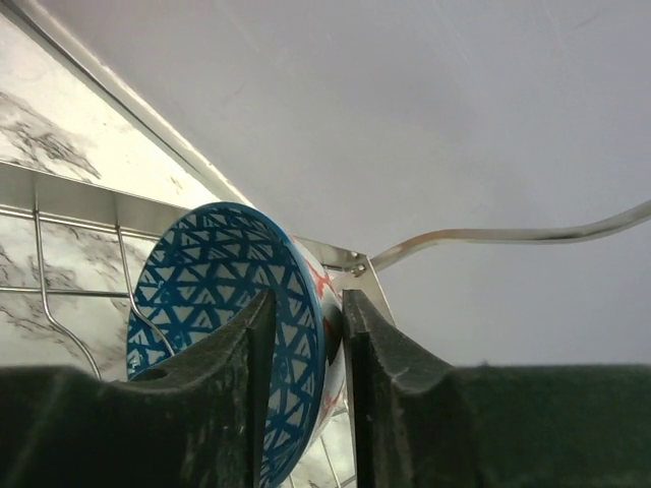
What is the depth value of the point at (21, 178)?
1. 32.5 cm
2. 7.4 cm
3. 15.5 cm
3
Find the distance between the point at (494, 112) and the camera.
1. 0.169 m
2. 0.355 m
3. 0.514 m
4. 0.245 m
2
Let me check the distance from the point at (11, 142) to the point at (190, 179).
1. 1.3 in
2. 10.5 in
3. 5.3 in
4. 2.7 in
3
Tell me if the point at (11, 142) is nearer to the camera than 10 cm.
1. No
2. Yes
1
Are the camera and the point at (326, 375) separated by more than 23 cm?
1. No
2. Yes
1
